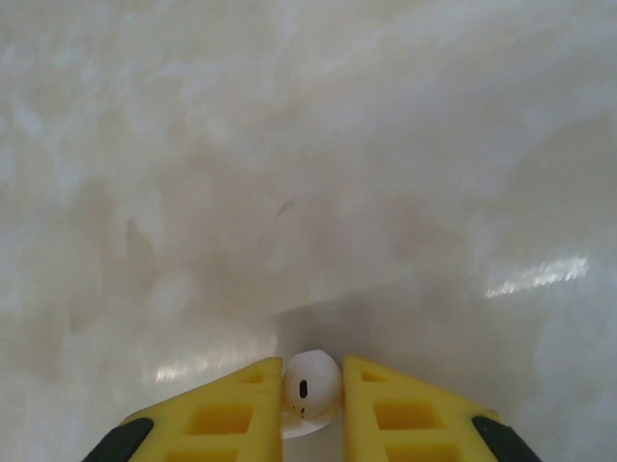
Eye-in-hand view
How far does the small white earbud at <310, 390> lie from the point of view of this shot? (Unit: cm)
8.5 centimetres, roughly.

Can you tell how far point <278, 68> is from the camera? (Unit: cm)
It's 10.3 centimetres away.

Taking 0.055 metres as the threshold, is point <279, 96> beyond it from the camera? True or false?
True.

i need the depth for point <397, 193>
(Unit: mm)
Its depth is about 94 millimetres.

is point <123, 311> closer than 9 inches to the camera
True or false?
True.

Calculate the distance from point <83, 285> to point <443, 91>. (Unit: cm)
That's roughly 11.7 centimetres.

